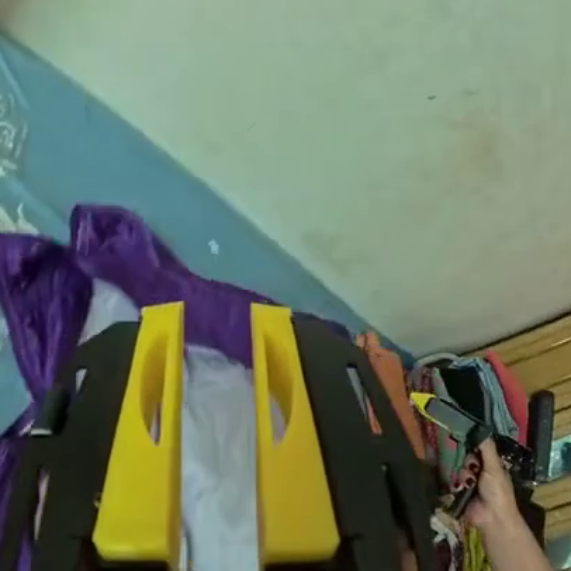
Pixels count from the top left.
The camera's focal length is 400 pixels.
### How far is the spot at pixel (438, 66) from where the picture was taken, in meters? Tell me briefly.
It's 0.740 m away.

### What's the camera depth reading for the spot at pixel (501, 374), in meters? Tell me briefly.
Somewhere near 1.497 m.

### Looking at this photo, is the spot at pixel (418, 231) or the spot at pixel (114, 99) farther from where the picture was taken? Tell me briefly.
the spot at pixel (418, 231)

